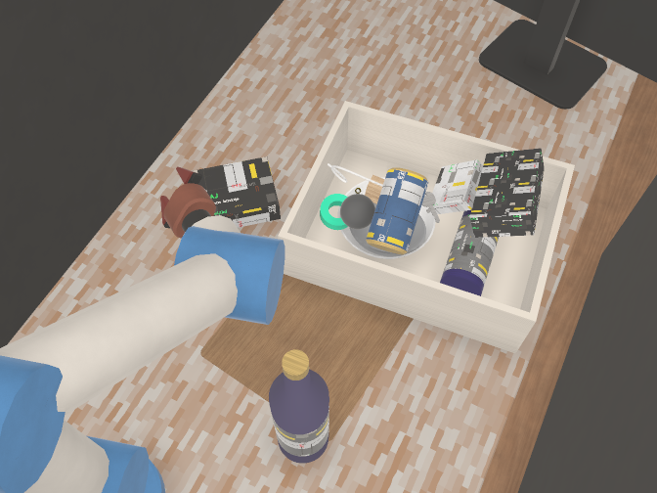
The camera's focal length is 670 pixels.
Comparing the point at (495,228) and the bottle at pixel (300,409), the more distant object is the point at (495,228).
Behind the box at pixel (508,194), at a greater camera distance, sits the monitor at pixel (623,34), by 0.202 m.
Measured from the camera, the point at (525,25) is 1.446 m away.
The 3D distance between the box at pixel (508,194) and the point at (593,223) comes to 1.264 m.
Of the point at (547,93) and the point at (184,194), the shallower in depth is the point at (184,194).
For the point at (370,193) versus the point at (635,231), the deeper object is the point at (635,231).
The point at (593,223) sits 2.158 m from the camera.
